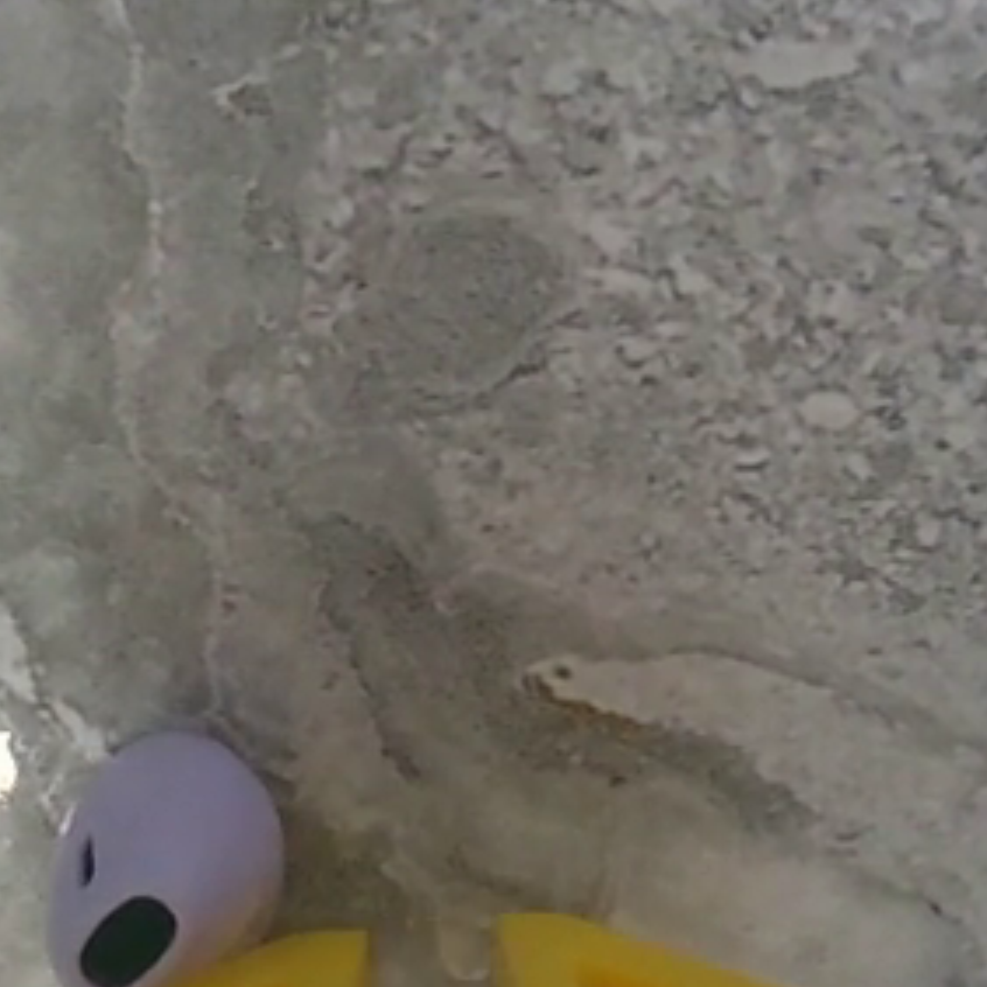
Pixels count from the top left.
Input: To pick up the tiny pale lavender earbud, how wide is it across? (Unit: cm)
Output: 1.5 centimeters.
